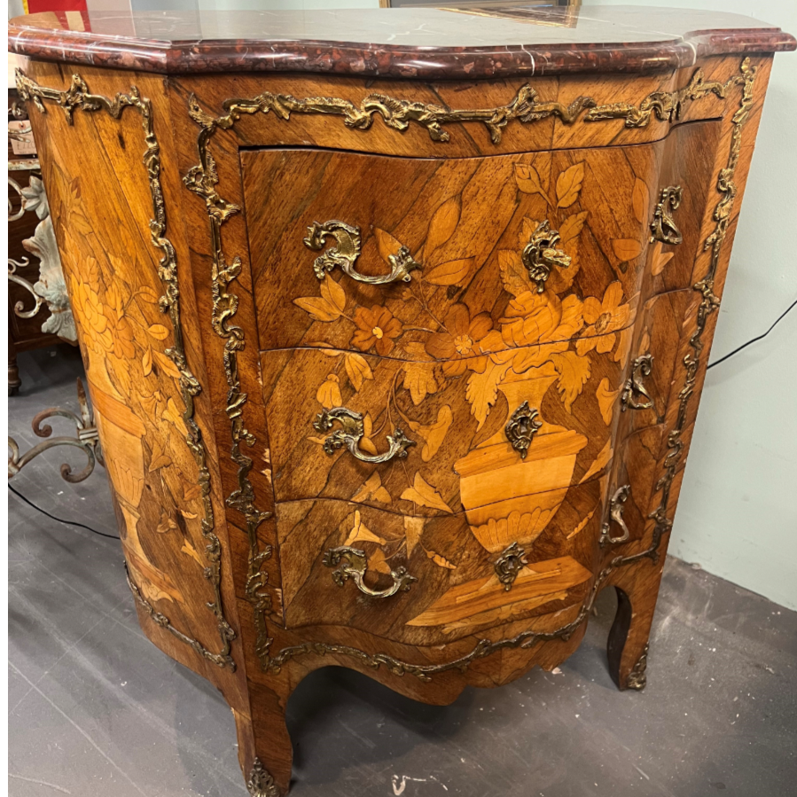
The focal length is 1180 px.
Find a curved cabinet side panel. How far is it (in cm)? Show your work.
Position in the image: (135, 352)
Opposite edges: (86, 73), (206, 675)
Size in the image = √((206 − 86)² + (675 − 73)²) = 614 px
True size ≈ 74.5 cm
Distance = focal length × true size ÷ size in the image = 1180 × 74.5 ÷ 614 = 143.2 cm
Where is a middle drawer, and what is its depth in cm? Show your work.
Position in the image: (442, 426)
Opposite edges: (269, 434), (618, 413)
Size in the image = √((618 − 269)² + (434 − 413)²) = 350 px
True size ≈ 41.8 cm
Distance = focal length × true size ÷ size in the image = 1180 × 41.8 ÷ 350 = 140.9 cm
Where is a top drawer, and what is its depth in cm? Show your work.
Position in the image: (440, 245)
Opposite edges: (252, 259), (649, 227)
Size in the image = √((649 − 252)² + (259 − 227)²) = 398 px
True size ≈ 44.1 cm
Distance = focal length × true size ÷ size in the image = 1180 × 44.1 ÷ 398 = 130.7 cm
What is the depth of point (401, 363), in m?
1.357
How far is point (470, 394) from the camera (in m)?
1.383
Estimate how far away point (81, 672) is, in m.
1.949
